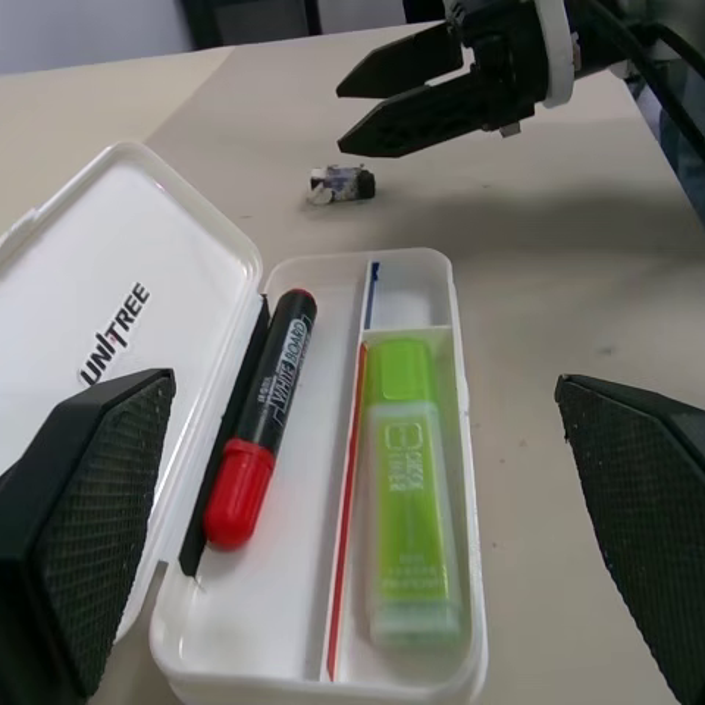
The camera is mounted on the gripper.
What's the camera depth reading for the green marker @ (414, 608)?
15.6 centimeters.

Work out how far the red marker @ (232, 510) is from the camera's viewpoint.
17.9 centimeters.

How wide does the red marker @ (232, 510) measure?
1.6 centimeters.

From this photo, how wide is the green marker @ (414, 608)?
2.3 centimeters.

